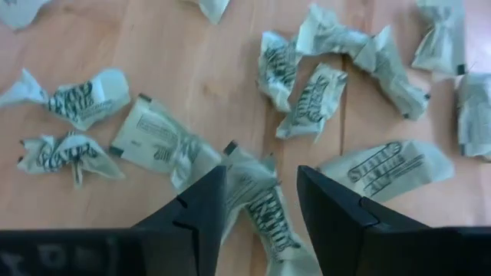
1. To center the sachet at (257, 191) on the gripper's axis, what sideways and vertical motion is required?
left 4 mm and down 12 mm
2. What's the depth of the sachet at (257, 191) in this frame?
about 121 mm
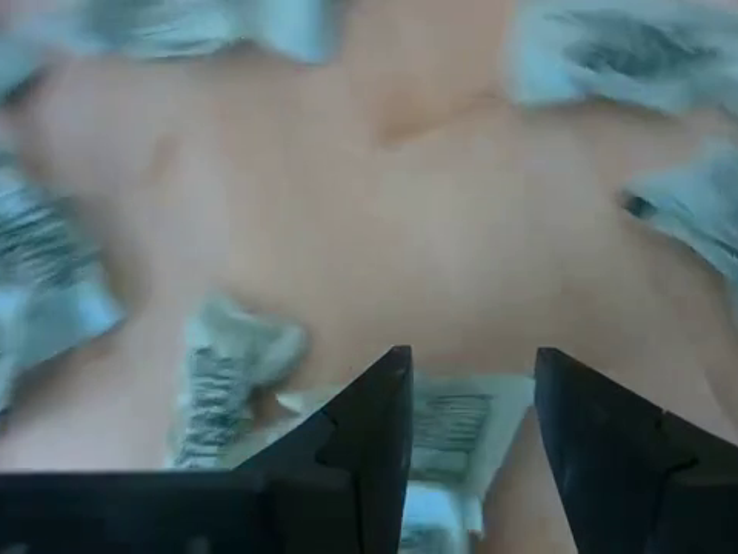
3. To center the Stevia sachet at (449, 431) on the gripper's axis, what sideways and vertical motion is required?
left 6 mm and down 15 mm
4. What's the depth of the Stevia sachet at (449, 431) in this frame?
about 112 mm
